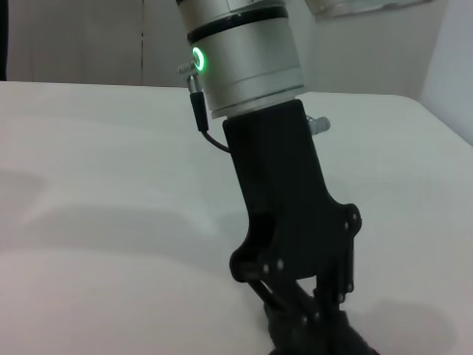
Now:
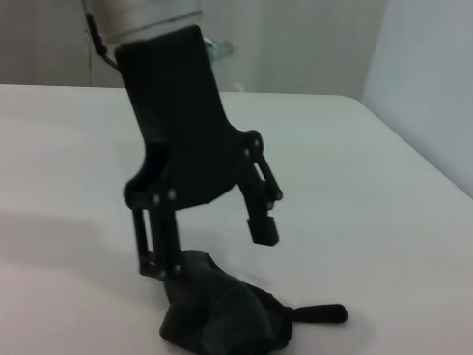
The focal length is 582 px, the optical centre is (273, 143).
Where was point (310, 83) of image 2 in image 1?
[362, 82]
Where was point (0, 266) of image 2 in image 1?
[69, 262]
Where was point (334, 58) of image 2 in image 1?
[388, 56]
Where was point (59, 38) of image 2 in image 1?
[112, 37]
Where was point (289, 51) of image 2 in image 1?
[340, 49]
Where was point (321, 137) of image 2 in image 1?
[380, 137]
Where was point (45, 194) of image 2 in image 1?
[110, 191]
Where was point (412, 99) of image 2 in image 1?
out of view
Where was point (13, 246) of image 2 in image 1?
[81, 242]
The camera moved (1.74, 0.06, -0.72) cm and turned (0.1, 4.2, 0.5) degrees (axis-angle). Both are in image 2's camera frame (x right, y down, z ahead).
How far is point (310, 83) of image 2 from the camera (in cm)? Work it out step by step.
Same point in image 1: (362, 82)
Lens distortion: small
Without the rotation = (362, 82) rotated by (-0.1, -4.2, -0.5) degrees = (318, 83)
Disparity in x = 318 - 310 = 8 px, too small to triangulate
Depth by eye ≈ 126.5 cm
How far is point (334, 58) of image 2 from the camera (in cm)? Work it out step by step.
Same point in image 1: (388, 56)
Lens distortion: small
Without the rotation = (388, 56) rotated by (-0.1, -4.2, -0.5) degrees = (343, 57)
Disparity in x = 343 - 334 = 9 px, too small to triangulate
Depth by eye ≈ 117.4 cm
